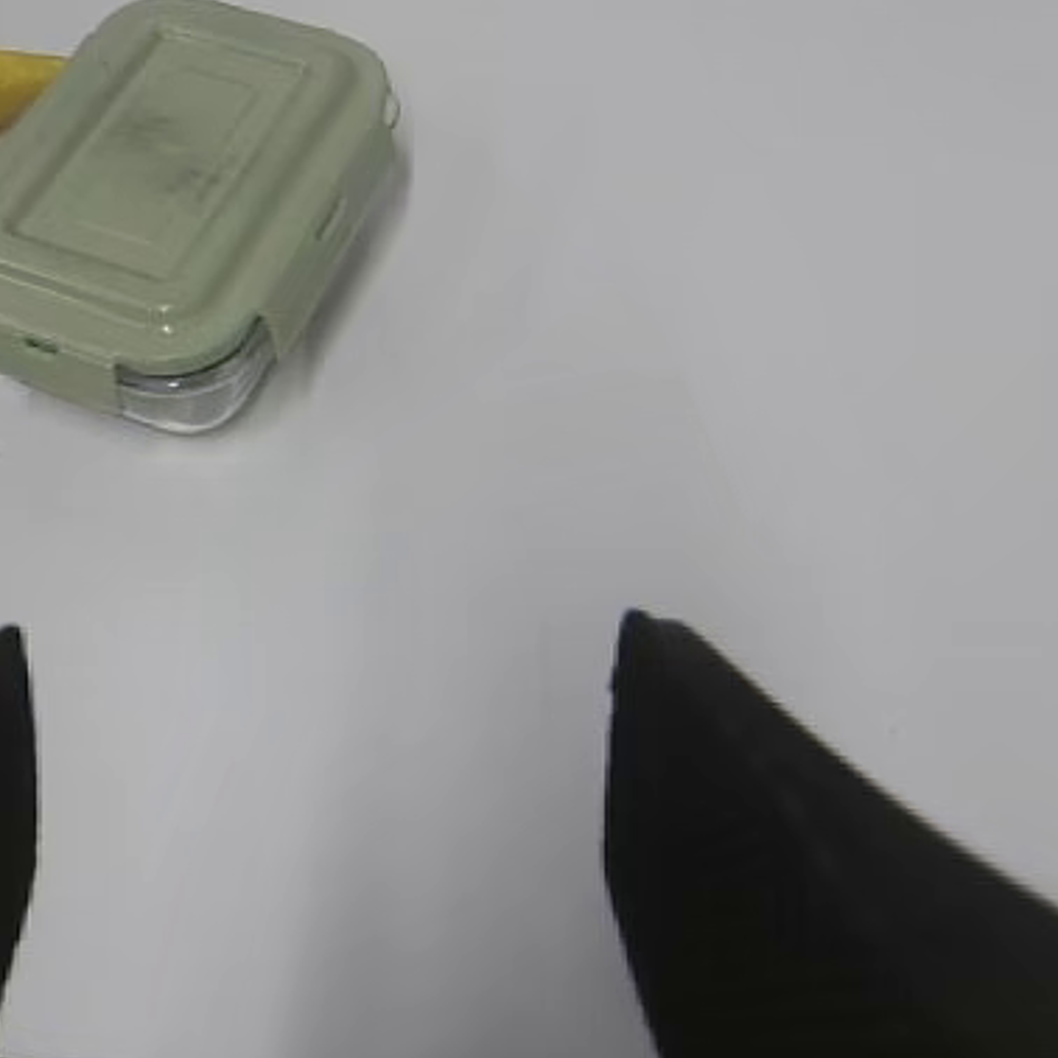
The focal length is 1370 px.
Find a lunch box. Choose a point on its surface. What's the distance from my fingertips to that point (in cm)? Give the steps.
Where the fingertips would meet: at (318, 723), depth ≈ 12.1 cm
Lunch box: at (172, 197), depth ≈ 39.7 cm
Ahead = object depth - fingertip depth = 39.7 - 12.1 = 27.6 cm
Right of the fingertips ≈ -4.5 cm
Down from the fingertips ≈ -9.4 cm
Straight-line distance = √(ahead² + right² + down²) = √(27.6² + (-4.5)² + (-9.4)²) = 29.5 cm
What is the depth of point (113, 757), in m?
0.368
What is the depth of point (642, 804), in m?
0.109
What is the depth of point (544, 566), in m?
0.395
